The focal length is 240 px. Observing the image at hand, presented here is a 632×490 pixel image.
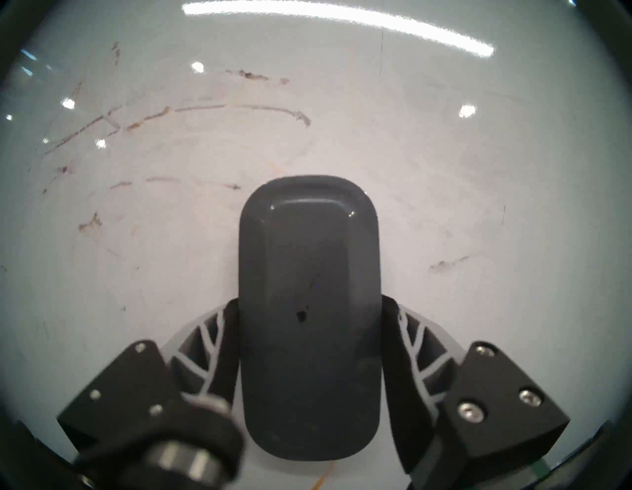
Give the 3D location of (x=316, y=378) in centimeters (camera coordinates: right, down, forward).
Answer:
(0.1, 5.4, 9.3)

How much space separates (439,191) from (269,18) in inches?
5.83

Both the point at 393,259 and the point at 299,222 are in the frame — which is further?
the point at 393,259

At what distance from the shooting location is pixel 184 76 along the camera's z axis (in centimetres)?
12.8

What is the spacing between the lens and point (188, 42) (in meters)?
0.129

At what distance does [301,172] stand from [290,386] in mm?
99

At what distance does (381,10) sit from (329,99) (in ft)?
0.266

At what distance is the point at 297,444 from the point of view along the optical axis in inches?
3.62

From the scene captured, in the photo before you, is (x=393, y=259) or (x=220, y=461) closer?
(x=220, y=461)

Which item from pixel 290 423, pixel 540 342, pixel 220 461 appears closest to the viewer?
pixel 220 461

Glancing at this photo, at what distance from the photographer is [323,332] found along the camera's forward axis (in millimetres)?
93

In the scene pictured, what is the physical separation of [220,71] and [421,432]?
18.7cm

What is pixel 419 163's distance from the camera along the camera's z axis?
122 mm

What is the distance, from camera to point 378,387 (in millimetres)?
95

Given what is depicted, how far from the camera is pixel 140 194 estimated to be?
0.124 meters

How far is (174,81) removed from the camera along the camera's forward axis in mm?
128

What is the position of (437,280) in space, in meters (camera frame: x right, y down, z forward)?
(0.063, 0.019, 0.119)

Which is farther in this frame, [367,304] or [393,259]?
[393,259]

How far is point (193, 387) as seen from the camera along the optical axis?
0.065m

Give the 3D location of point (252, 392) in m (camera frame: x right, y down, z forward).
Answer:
(-0.026, 0.062, 0.094)

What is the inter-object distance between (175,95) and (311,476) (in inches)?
9.21

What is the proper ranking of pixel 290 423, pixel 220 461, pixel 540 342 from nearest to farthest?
pixel 220 461
pixel 290 423
pixel 540 342

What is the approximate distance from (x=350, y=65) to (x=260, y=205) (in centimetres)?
10.1
